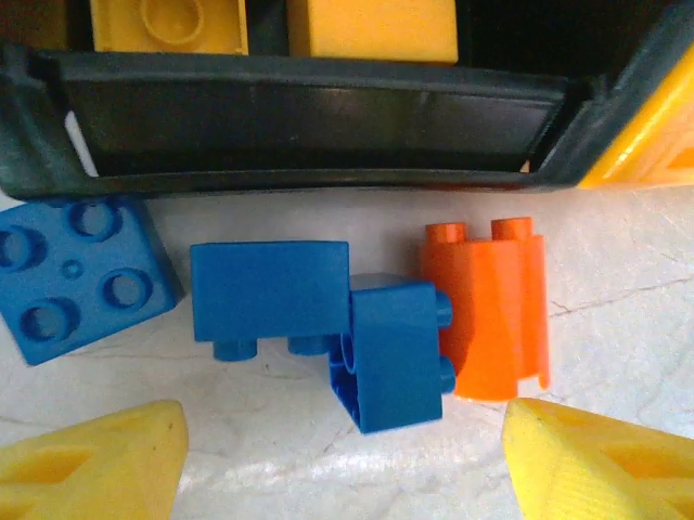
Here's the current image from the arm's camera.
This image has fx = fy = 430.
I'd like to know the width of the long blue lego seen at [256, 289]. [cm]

1.9cm

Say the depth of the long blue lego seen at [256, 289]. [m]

0.084m

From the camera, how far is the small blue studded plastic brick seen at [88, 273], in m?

0.087m

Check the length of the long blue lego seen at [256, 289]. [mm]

31mm

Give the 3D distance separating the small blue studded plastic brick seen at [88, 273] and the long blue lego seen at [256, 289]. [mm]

36mm

